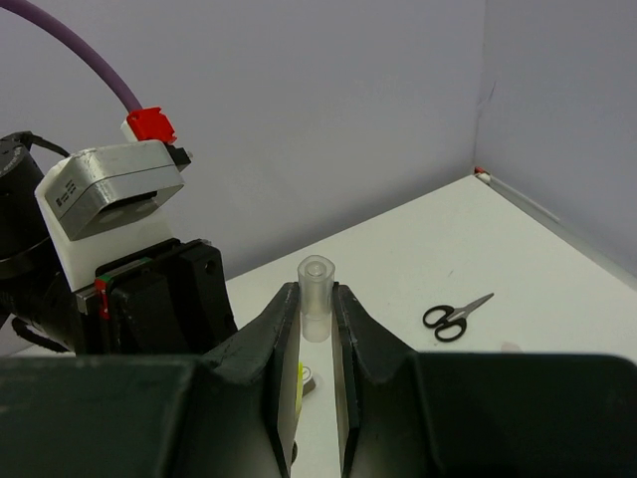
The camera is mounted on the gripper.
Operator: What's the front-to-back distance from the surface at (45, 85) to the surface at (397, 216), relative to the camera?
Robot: About 11.2 inches further away.
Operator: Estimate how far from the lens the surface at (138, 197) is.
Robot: That's 6.2 inches.
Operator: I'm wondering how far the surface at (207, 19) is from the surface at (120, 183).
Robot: approx 16.9 inches
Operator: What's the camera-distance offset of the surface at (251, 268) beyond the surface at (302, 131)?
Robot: I'd say 5.0 inches.
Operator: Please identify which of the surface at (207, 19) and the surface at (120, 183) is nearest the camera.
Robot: The surface at (120, 183) is closer to the camera.
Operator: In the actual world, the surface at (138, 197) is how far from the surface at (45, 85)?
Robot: Estimated: 17.1 inches.
